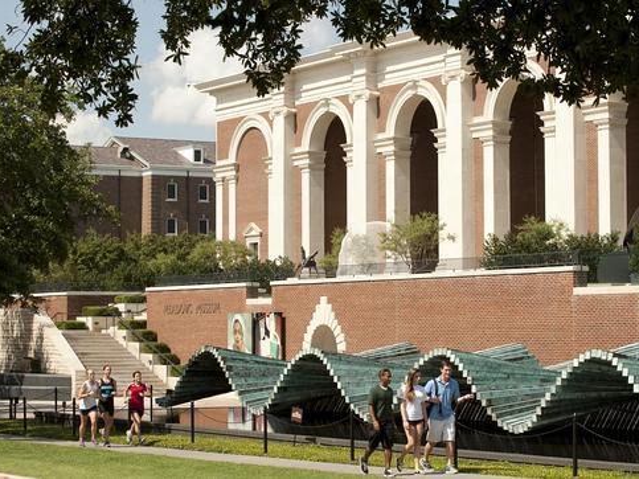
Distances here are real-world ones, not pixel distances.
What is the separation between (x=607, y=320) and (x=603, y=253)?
11.6ft

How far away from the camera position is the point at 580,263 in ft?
142

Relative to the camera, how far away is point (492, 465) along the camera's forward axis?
27.6 meters

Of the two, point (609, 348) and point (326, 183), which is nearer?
point (609, 348)

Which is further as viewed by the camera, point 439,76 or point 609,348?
point 439,76

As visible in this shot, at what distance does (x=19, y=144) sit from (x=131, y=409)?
1236cm

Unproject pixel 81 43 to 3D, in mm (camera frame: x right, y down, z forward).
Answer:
(-3227, -2663, 19930)

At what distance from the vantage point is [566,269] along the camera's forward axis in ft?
142

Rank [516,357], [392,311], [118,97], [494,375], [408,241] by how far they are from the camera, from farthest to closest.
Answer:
[408,241] → [392,311] → [516,357] → [494,375] → [118,97]

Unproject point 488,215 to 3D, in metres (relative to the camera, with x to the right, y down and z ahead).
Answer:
(7.47, -1.08, 64.46)

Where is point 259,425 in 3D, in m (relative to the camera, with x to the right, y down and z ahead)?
(-1.58, 4.93, 38.90)

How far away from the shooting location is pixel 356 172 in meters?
71.7

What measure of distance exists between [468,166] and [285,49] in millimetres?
45036

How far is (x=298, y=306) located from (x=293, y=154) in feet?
67.0

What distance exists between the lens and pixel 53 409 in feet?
161

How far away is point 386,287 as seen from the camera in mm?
52300

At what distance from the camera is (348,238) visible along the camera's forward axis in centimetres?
6277

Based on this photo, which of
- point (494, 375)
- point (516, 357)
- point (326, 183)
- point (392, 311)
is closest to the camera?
point (494, 375)

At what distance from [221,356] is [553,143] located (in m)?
25.8

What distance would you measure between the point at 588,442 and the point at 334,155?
48.6 meters

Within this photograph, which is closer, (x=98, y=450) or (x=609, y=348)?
(x=98, y=450)

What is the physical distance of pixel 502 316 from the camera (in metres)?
46.0

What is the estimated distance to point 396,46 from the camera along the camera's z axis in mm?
68682
